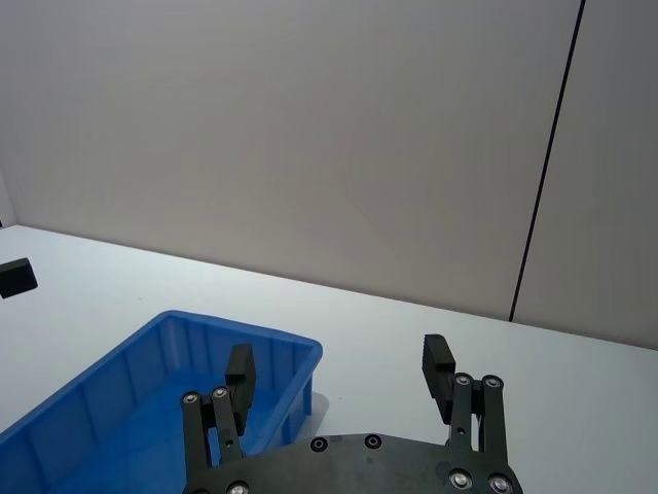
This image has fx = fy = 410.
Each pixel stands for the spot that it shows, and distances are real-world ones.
Measured point to point, the spot at (430, 415) and the spot at (623, 285) are three hundred eight millimetres apart.
Weighing the spot at (430, 415) against the spot at (202, 231) for camera distance, the nearer is the spot at (430, 415).
Seen from the camera, the spot at (569, 315) lies at a depth of five hundred thirty-six millimetres.
Out of the spot at (623, 285) and the spot at (567, 427), the one further from the camera is the spot at (623, 285).
The camera is separated from the spot at (570, 361) by four hundred seventy-eight millimetres.
Along the camera's viewing axis, the spot at (623, 474) is three hundred forty millimetres out.
The spot at (567, 427) and the spot at (569, 315) sit about one hundred ninety-four millimetres from each other.
